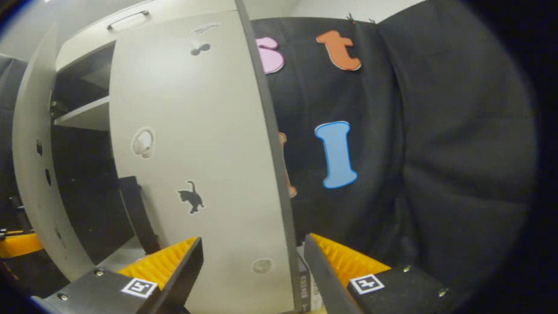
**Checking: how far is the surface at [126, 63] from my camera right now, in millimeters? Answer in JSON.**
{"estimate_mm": 219}

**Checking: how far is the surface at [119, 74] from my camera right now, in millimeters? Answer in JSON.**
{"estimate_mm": 216}

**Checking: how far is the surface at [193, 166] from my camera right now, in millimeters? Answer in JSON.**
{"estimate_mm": 263}

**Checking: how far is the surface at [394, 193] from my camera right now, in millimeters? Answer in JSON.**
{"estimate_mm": 861}

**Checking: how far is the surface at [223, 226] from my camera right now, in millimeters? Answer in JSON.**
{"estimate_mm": 281}

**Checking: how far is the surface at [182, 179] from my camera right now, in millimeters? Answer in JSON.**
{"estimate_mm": 257}

